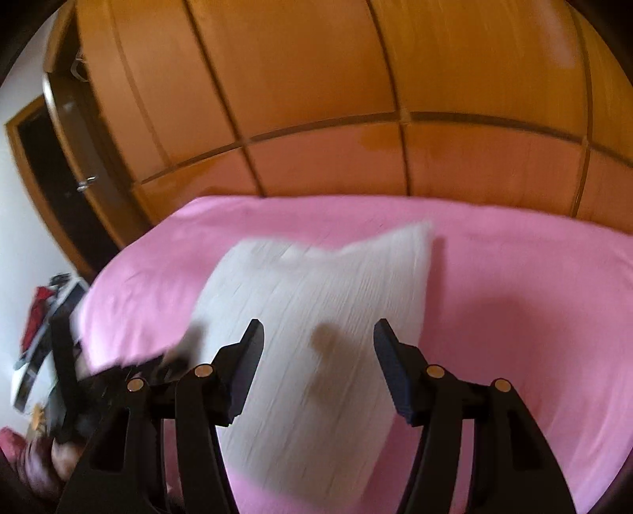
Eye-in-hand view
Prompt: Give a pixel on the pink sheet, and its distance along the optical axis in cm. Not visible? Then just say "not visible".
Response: (514, 316), 20 cm

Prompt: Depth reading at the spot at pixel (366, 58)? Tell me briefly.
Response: From the lens, the spot at pixel (366, 58) is about 31 cm away.

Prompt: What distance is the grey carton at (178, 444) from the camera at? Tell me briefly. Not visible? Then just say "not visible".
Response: not visible

